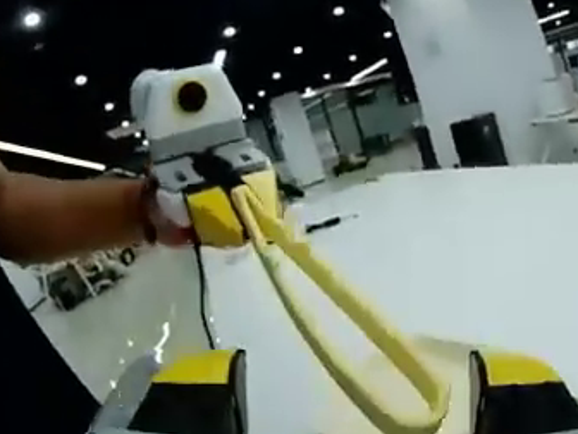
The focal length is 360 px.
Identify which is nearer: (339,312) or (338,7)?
(339,312)

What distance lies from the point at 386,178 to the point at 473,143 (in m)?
1.17

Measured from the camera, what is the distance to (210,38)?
3864 millimetres

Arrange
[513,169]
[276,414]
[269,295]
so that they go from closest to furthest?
1. [276,414]
2. [269,295]
3. [513,169]

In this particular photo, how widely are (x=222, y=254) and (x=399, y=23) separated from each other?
2986 mm

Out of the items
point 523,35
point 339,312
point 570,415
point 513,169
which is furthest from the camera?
point 523,35

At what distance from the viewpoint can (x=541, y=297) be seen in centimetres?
44.4

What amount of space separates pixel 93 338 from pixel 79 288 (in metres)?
1.80

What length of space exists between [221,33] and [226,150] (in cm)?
418.4

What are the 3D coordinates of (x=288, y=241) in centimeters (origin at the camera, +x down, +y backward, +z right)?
(1.0, -14.8, 0.0)

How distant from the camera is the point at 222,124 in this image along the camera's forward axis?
0.873 ft

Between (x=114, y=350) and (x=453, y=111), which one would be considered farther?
(x=114, y=350)

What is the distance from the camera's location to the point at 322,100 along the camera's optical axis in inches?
211.32

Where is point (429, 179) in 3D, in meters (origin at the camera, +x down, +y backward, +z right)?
(-0.166, -1.560, 0.634)

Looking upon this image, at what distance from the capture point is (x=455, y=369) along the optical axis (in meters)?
0.39

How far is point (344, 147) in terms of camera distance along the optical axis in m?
5.46

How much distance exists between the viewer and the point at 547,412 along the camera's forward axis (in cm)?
6.0

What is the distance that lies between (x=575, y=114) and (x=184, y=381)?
2775mm

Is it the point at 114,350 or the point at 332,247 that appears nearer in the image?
the point at 332,247

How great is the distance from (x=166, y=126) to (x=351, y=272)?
26.86 inches

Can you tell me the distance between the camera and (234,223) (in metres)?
0.17

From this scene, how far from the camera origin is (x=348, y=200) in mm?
1768

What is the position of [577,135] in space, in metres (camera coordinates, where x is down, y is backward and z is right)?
(-0.746, -2.551, 2.663)
